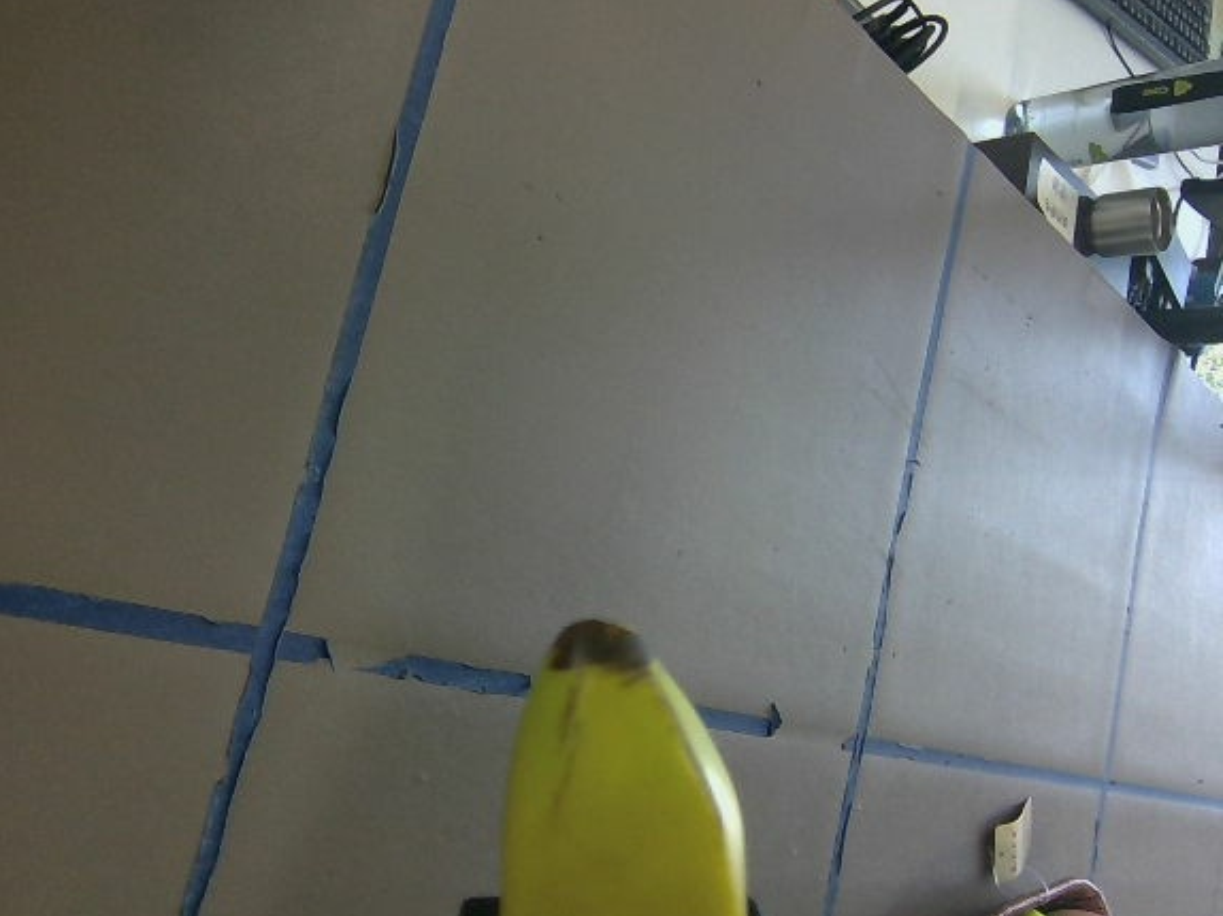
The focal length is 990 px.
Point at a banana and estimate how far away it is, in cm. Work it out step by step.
Location: (623, 833)
Edges: (510, 775), (727, 775)
Apparent span = 727 - 510 = 217 px
Real span: about 3.1 cm
Depth = focal length * real span / apparent span = 990 * 3.1 / 217 = 14.1 cm
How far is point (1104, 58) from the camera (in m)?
1.044
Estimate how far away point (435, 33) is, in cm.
38.7
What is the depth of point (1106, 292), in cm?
82.0
